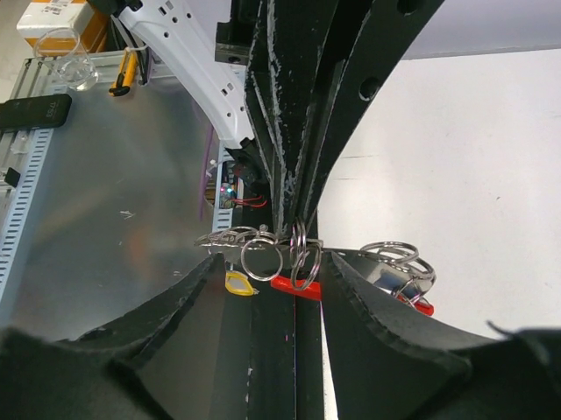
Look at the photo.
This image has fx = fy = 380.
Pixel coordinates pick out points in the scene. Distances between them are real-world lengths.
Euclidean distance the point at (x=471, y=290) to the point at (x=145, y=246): 48.3 centimeters
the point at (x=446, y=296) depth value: 51.9 centimeters
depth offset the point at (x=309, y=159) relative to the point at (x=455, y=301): -35.1 centimeters
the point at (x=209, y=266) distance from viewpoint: 12.5 centimeters
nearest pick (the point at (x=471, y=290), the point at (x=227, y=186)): the point at (x=471, y=290)
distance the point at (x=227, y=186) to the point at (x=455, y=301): 37.8 centimeters
